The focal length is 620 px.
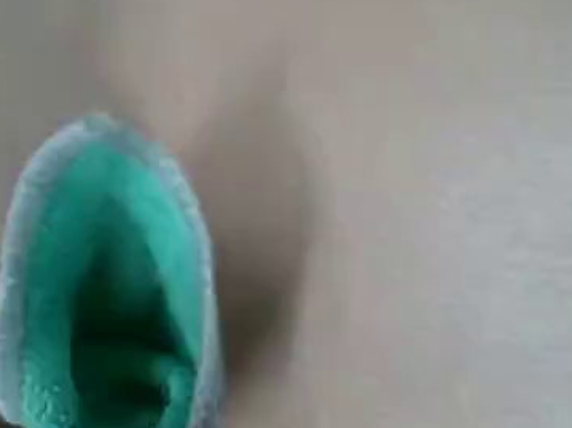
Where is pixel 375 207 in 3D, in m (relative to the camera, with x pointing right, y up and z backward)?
(0.019, 0.001, -0.137)

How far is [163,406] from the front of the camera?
13.0cm

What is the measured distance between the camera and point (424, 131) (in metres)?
0.133

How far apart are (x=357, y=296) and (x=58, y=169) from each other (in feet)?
0.235

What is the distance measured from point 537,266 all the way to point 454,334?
23 millimetres

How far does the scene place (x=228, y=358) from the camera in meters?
0.148

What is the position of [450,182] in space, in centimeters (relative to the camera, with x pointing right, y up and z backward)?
(3.4, 0.7, -13.6)

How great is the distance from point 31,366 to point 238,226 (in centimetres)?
5.4

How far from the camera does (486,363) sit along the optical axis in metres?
0.148

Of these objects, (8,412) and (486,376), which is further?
(486,376)

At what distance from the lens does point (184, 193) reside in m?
0.120

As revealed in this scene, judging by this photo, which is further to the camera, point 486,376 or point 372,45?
point 486,376

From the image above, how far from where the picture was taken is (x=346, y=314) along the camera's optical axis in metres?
0.145

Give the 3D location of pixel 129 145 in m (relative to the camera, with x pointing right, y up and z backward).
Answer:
(-0.031, 0.014, -0.122)

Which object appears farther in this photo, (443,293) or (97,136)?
(443,293)

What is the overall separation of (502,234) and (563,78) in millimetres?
34

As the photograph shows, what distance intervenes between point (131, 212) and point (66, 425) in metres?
0.049

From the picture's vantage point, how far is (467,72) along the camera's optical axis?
130 millimetres

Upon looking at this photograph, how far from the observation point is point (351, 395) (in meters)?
0.151

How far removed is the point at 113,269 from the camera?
127 millimetres
